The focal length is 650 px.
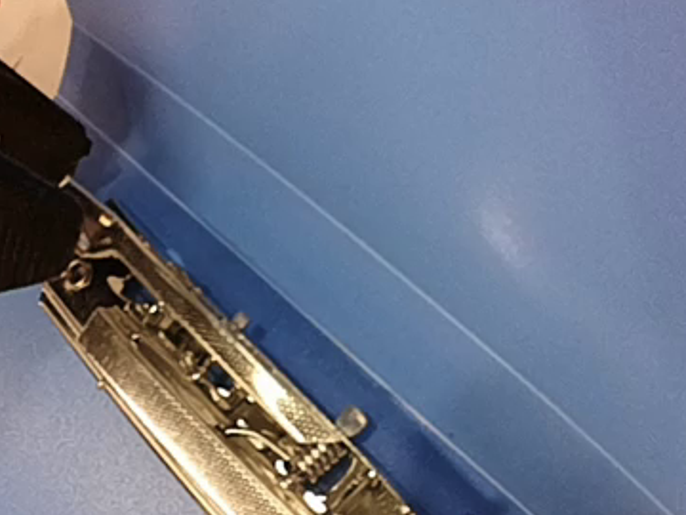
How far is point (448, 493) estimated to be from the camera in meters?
0.096

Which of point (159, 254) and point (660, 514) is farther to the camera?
point (159, 254)

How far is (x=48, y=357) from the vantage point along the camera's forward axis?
12.6cm

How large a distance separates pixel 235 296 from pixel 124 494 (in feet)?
0.146

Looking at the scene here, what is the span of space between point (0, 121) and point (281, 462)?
79mm

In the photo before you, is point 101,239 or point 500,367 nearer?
point 500,367

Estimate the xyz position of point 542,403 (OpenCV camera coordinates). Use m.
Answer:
(0.031, 0.022, 0.094)

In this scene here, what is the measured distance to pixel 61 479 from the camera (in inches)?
4.69

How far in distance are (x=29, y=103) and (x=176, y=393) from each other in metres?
0.059

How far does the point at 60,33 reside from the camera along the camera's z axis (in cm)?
14.4

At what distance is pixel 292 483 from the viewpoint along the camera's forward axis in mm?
100

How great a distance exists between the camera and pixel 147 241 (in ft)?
0.392

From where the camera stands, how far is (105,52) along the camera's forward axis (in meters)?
0.131

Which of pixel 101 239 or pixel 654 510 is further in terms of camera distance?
pixel 101 239

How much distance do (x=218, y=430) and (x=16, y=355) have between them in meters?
0.056

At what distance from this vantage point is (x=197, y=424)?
0.107 m

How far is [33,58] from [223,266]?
0.082 meters

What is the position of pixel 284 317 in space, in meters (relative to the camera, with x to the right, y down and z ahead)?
(-0.010, 0.010, 0.110)

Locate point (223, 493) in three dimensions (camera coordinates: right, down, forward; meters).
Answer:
(-0.020, 0.039, 0.103)

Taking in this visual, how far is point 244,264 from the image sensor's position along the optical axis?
4.50 inches

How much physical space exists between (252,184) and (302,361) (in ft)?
0.108
